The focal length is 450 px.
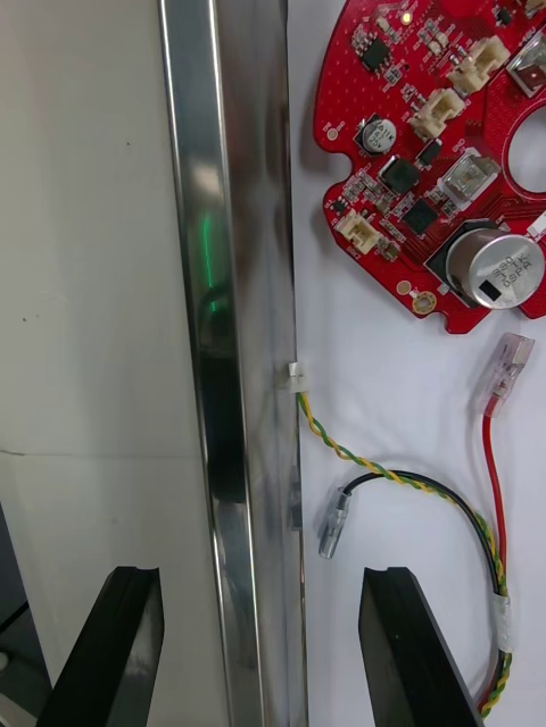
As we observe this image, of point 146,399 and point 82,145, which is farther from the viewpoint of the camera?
point 146,399

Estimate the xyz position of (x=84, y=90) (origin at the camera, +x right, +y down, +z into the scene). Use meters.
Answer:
(-0.045, -0.069, 0.113)

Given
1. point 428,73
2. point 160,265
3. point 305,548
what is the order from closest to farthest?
point 428,73
point 160,265
point 305,548

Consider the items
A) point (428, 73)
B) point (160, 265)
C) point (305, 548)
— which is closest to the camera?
point (428, 73)

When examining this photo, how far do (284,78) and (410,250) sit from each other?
1.99 inches

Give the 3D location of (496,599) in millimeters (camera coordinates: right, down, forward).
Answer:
(76, 77, 144)

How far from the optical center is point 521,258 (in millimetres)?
94

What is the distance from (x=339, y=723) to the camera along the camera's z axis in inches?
6.73

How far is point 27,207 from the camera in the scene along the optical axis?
0.12 meters

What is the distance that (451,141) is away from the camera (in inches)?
3.97

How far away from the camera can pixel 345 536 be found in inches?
5.65

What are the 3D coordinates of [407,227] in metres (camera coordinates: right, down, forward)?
(0.034, -0.032, 0.107)

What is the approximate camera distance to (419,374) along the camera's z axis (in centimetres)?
12.4

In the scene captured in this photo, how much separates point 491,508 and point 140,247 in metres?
0.13

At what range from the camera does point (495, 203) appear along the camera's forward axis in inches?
4.09

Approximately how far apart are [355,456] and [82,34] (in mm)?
132

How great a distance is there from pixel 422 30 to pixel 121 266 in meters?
0.09

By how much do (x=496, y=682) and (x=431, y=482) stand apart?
0.277 ft

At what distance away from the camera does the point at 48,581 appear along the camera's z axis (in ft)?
0.55

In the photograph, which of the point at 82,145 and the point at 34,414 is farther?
the point at 34,414

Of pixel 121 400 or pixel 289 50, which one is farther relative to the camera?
pixel 121 400

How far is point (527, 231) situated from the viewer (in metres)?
0.11

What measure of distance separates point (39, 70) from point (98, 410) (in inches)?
3.68
